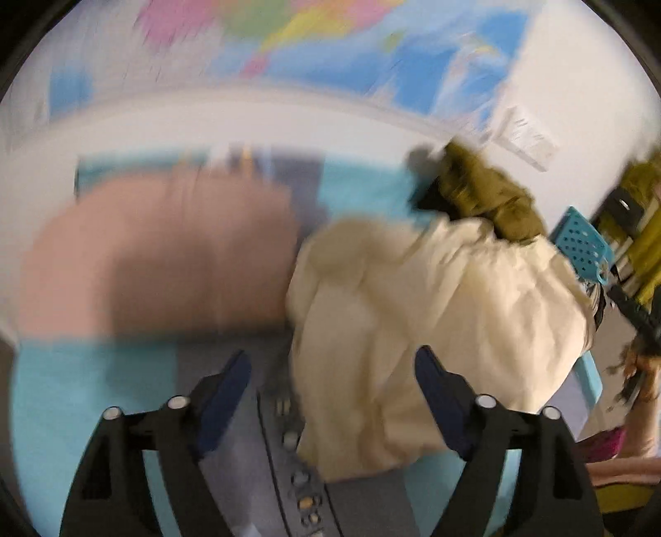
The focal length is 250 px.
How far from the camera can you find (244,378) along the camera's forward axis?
0.10 metres

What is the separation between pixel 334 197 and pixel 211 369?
31.5 centimetres

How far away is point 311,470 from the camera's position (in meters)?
0.15

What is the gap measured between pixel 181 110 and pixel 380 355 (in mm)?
382

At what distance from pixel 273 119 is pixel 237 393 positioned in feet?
1.14

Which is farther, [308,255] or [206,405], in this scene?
[308,255]

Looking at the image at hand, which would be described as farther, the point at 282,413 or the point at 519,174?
the point at 519,174

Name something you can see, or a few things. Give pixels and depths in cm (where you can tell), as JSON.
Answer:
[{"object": "pinkish-tan garment", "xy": [166, 256], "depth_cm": 19.9}, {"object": "olive-green garment", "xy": [488, 199], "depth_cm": 34.5}, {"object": "crumpled cream garment", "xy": [433, 321]}, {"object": "turquoise sheet", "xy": [83, 413]}, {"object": "coloured world map", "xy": [331, 42]}, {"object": "grey buttoned garment", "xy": [289, 474], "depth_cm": 14.5}]

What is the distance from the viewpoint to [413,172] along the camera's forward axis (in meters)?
0.42

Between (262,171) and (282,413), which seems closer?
(282,413)

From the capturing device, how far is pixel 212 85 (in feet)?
0.77

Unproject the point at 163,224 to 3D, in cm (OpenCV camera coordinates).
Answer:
(-17.2, -5.8, 21.9)

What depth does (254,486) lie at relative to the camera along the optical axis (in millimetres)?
132

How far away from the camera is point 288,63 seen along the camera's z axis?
0.776ft

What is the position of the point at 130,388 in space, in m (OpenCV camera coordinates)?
(-0.166, 0.090, 0.149)

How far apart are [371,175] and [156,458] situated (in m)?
0.47

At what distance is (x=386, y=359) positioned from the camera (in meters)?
0.17

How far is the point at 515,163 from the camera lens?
427mm
